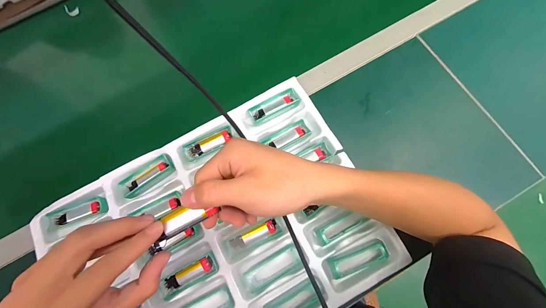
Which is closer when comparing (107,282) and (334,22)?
(107,282)

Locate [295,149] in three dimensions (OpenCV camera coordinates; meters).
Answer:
(0.035, -0.006, 0.386)

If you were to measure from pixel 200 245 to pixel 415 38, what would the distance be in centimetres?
49.2

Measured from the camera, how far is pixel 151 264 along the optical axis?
0.643 feet

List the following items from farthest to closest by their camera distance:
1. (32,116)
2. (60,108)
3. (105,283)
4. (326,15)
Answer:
1. (326,15)
2. (60,108)
3. (32,116)
4. (105,283)

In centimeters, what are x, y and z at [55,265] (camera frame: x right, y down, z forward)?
(-14.0, 7.2, 16.2)

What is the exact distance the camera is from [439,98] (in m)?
0.409

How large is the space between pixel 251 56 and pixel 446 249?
920 millimetres

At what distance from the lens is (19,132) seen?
2.014ft

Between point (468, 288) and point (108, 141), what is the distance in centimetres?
75.0

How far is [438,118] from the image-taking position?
40.2cm

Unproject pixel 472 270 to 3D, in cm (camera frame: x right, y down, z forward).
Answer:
(20.9, 12.1, 26.4)

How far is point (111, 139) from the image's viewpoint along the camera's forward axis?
0.648 m

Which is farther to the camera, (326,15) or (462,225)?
(326,15)

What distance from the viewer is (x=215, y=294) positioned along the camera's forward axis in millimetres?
350

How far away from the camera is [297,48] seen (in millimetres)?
1018

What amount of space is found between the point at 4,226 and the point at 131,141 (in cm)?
30.3

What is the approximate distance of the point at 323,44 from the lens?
1.007 metres

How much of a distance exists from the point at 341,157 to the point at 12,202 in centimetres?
61.8

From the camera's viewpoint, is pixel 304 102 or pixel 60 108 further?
pixel 60 108

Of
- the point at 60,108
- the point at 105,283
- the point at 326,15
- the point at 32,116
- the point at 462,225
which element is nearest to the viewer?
the point at 105,283

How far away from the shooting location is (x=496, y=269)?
24.6 centimetres
